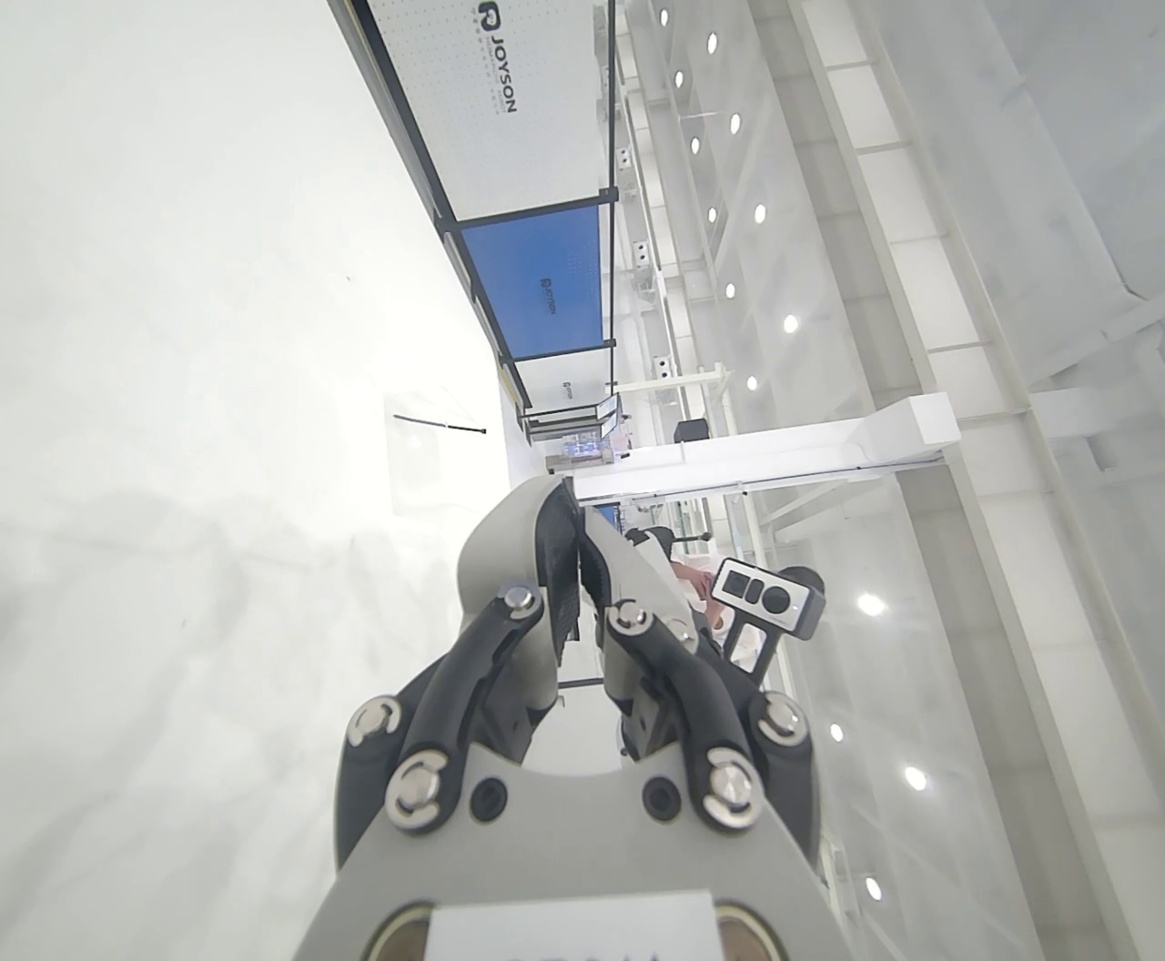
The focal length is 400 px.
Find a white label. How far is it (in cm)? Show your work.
Pixel: (637, 925)
Edges: (430, 925), (715, 925)
Size in the image = 715 − 430 = 285 px
Real size ≈ 3.4 cm
Depth = focal length × real size / size in the image = 400 × 3.4 / 285 = 4.8 cm
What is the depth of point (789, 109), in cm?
389.3
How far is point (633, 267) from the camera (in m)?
4.830
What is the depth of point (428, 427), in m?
0.383
